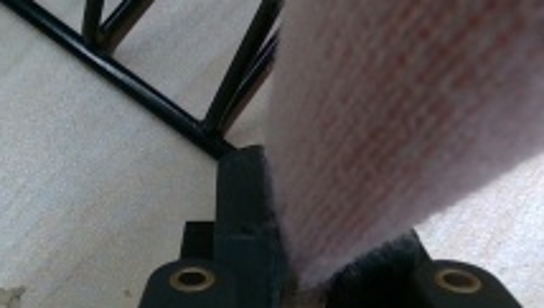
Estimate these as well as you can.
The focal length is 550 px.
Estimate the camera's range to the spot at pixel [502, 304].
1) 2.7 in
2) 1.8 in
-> 1
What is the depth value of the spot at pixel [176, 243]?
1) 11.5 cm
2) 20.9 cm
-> 1
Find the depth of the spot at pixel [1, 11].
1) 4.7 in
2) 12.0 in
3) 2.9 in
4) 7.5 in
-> 1
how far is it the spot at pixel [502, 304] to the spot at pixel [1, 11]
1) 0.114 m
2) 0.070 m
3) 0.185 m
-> 1
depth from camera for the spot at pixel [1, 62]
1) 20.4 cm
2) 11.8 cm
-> 2
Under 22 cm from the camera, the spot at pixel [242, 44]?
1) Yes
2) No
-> 1
